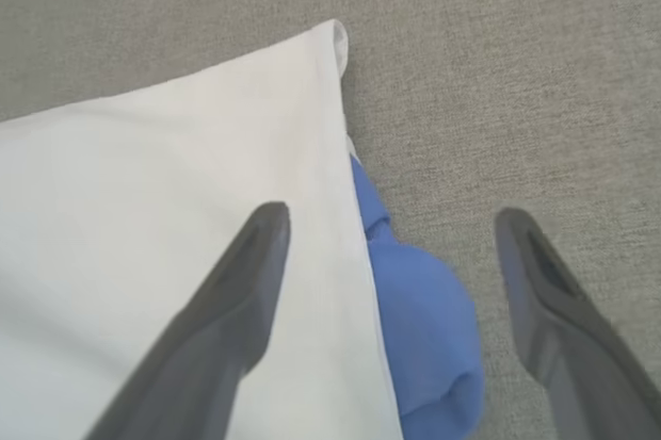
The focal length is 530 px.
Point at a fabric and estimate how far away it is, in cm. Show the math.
Location: (426, 310)
Endpoints: (380, 317), (470, 301)
Size in the image = √((470 − 380)² + (317 − 301)²) = 91 px
True size ≈ 2.7 cm
Distance = focal length × true size ÷ size in the image = 530 × 2.7 ÷ 91 = 15.7 cm
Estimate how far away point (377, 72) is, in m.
0.211
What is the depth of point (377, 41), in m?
0.218
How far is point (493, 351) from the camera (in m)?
0.161
